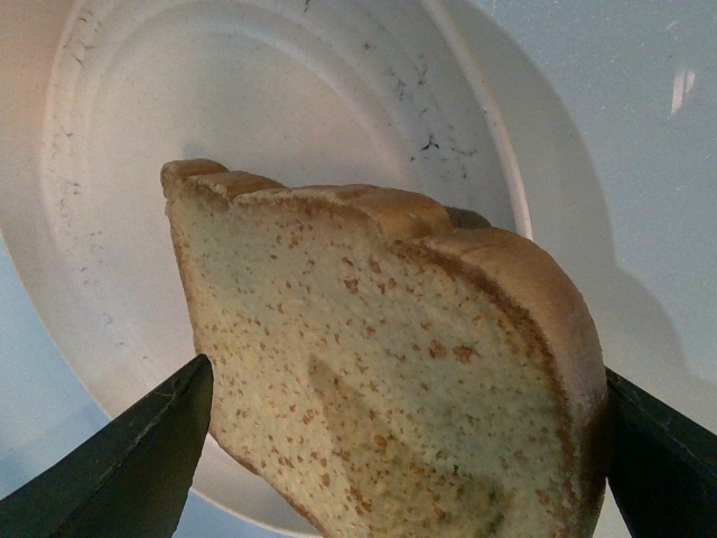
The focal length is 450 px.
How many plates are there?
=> There is one plate.
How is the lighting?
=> Dim, with soft shadows
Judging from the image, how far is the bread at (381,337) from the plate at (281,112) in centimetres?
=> Straight-line distance, the bread at (381,337) to the plate at (281,112): 8.4 cm.
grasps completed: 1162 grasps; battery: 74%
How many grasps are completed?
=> 1162 grasps have been completed.
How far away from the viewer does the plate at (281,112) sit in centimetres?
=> The scene depth at the plate at (281,112) is 14.4 cm.
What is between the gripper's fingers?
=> A slice of bread
